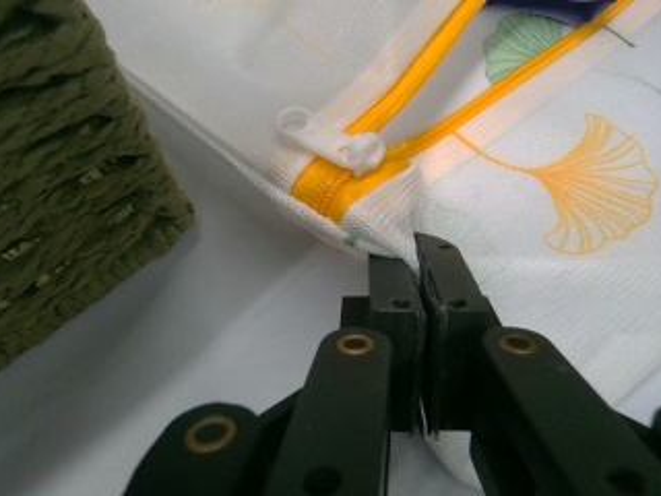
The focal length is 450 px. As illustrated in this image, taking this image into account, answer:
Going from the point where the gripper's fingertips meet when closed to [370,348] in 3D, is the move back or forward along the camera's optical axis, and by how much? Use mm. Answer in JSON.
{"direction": "back", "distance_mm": 53}

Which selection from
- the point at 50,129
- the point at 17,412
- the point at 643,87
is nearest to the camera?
the point at 50,129

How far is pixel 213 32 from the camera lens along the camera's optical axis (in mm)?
145

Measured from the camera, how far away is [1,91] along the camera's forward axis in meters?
0.064

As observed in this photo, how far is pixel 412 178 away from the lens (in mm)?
102

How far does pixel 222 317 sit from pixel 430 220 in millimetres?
56

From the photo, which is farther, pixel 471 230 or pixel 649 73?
pixel 649 73

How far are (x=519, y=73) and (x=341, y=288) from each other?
0.099 meters

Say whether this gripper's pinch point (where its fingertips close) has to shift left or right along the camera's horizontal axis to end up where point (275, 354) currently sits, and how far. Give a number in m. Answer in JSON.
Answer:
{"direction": "left", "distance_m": 0.030}

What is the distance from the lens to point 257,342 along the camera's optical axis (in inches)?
4.20

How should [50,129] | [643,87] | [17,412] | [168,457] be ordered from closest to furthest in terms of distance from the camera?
[168,457], [50,129], [17,412], [643,87]

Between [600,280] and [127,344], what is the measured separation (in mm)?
114

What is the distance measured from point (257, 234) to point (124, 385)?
4.6cm

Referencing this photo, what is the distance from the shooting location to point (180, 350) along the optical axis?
106 mm

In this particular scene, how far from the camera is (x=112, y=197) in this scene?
91 mm

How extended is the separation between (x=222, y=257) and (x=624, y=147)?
12.6 centimetres

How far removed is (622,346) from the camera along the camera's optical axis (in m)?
0.099

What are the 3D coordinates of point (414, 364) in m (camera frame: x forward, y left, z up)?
(0.068, -0.013, -0.018)

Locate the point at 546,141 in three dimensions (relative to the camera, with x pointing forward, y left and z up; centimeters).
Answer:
(13.5, -6.7, 3.3)

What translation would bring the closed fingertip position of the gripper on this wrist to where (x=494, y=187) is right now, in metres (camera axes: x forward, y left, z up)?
(0.011, -0.029, 0.025)

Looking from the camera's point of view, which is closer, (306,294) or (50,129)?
(50,129)

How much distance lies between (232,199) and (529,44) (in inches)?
4.61

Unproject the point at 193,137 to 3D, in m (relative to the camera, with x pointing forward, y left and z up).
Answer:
(0.123, 0.037, 0.030)

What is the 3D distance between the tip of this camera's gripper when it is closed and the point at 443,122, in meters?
0.054

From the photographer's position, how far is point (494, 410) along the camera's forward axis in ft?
0.199

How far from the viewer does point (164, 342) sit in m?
0.106

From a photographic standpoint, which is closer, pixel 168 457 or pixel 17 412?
pixel 168 457
